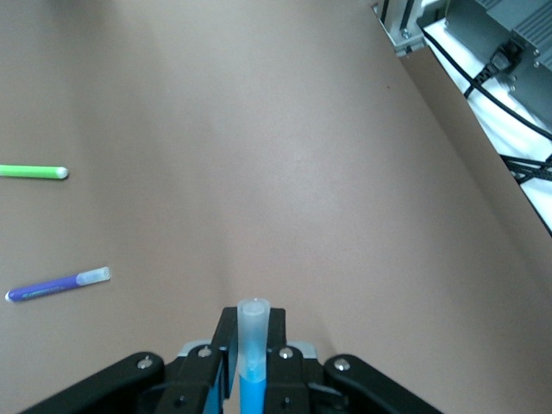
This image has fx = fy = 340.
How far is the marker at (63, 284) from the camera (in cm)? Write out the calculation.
Real span: about 13.5 cm
Opposite edges: (5, 298), (109, 273)
Apparent span = sqrt((109 - 5)^2 + (298 - 273)^2) = 107 px
Depth = focal length * real span / apparent span = 340 * 13.5 / 107 = 42.9 cm
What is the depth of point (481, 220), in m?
0.370
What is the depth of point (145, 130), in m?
0.452
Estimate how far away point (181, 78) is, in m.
0.467
